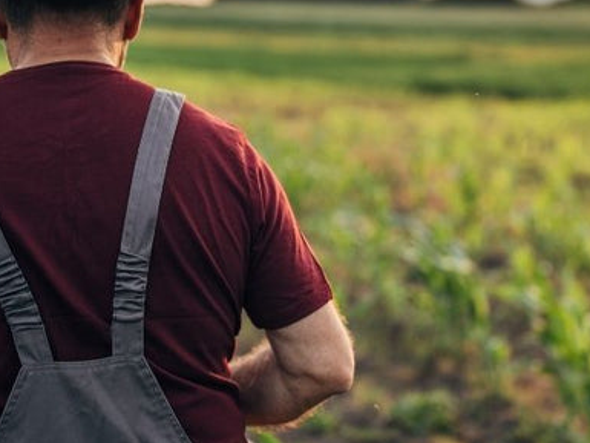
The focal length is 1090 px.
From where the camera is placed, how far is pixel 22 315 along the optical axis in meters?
1.94

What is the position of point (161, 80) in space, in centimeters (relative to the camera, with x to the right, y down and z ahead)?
(-429, -458, 3580)

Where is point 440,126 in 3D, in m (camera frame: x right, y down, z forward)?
(2.74, -1.78, 20.26)

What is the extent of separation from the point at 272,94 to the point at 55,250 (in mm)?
29978

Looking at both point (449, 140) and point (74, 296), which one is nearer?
point (74, 296)

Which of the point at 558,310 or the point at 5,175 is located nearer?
the point at 5,175

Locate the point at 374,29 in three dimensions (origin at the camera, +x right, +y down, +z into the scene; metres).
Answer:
(5.69, -13.59, 76.95)

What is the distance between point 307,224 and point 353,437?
4.81 metres

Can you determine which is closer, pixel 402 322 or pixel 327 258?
pixel 402 322

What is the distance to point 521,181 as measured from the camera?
544 inches

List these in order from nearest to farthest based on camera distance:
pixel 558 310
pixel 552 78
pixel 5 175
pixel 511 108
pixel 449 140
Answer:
pixel 5 175 < pixel 558 310 < pixel 449 140 < pixel 511 108 < pixel 552 78

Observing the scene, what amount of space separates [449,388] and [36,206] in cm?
514

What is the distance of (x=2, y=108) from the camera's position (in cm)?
195

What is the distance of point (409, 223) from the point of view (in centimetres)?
815

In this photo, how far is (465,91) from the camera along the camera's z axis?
117 feet

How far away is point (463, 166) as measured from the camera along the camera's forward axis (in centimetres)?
1244

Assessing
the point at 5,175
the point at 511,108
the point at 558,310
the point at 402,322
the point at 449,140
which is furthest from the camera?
the point at 511,108

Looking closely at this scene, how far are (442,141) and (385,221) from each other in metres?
8.38

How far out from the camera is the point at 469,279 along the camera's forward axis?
6402mm

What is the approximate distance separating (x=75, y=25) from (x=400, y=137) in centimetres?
1730

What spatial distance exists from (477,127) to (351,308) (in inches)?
511

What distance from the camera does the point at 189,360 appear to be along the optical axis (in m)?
2.01

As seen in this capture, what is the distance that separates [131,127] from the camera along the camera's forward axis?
1.94 meters
